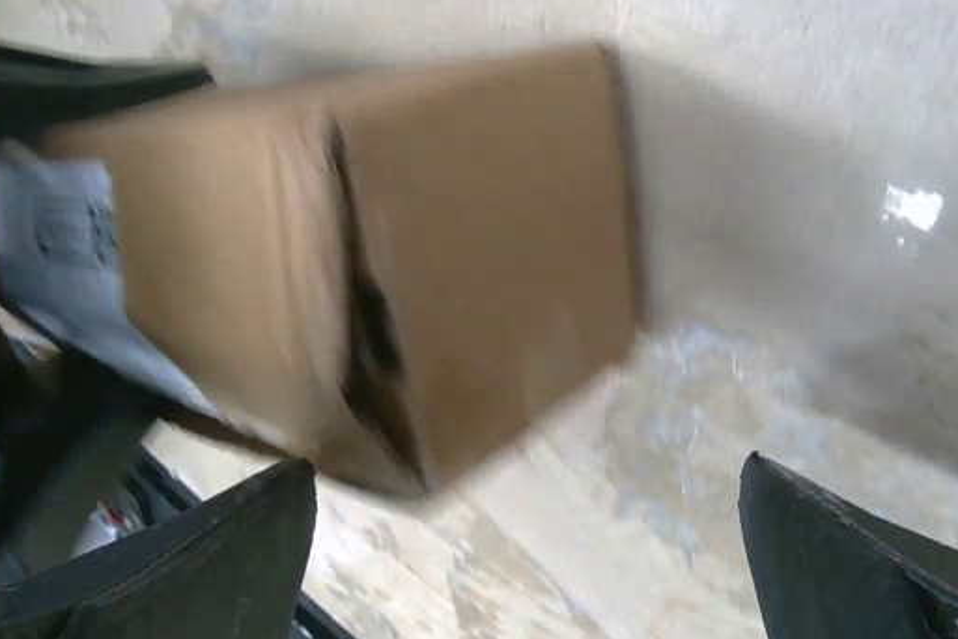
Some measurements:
Left of the end effector or right of it, where's the white label near x=53, y=228? Answer: left
Tell me the sideways distance I'd have to cover to line up with the box near x=380, y=262. Report lengths in inches. Answer: left: 0.9 inches
how far ahead of the gripper tips is the white label near x=53, y=228 along its axis
Report lengths in inches. Answer: 2.1 inches
How far ahead of your fingertips is the box near x=380, y=262, counting only the way the gripper faces? Report lengths in inches. Answer: 0.2 inches
